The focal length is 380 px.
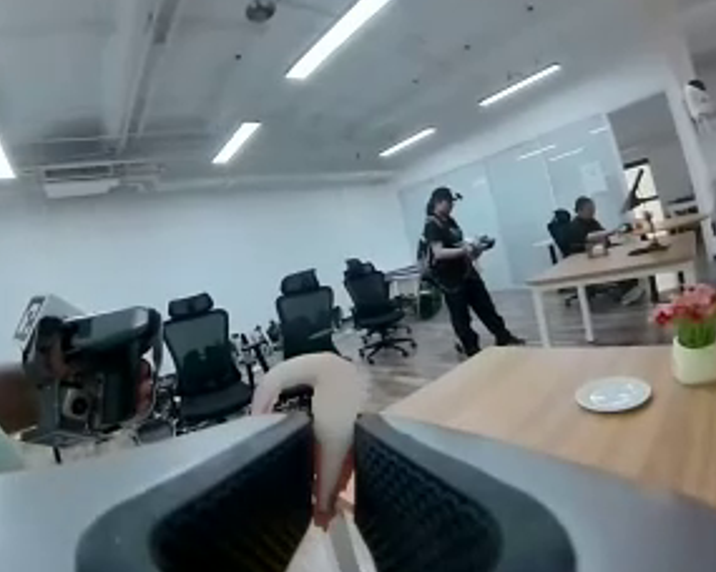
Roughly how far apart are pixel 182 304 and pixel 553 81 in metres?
5.822

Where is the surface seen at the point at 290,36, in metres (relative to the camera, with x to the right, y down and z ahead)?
(-0.711, -2.652, 3.462)

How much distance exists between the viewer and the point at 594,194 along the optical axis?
479.2 cm

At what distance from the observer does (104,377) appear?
0.319 meters

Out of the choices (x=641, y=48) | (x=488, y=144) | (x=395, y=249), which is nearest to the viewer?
(x=641, y=48)

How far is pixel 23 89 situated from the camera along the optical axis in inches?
100.97

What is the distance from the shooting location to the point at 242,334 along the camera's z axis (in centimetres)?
554.1

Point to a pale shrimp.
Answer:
[330,410]

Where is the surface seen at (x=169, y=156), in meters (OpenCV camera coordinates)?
(-2.570, -1.721, 4.594)

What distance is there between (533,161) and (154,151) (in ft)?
18.569

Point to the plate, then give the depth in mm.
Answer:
(614, 395), 716 mm

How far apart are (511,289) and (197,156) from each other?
5256mm

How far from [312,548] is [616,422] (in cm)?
141.7

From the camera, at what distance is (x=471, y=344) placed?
3444mm

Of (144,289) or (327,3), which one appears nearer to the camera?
(327,3)

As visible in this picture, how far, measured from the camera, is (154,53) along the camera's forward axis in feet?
9.223

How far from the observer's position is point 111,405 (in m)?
0.318

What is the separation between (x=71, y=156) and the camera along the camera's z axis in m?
3.969

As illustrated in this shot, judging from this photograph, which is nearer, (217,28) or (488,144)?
(217,28)
